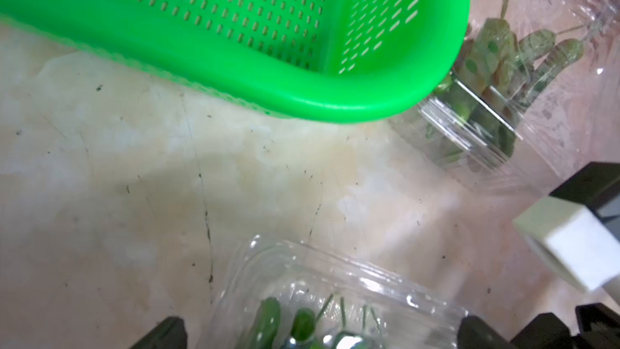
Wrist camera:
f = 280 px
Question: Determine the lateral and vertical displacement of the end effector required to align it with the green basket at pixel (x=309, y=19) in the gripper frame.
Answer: 0.6 centimetres to the left; 8.8 centimetres up

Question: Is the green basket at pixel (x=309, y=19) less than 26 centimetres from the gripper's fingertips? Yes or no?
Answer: Yes

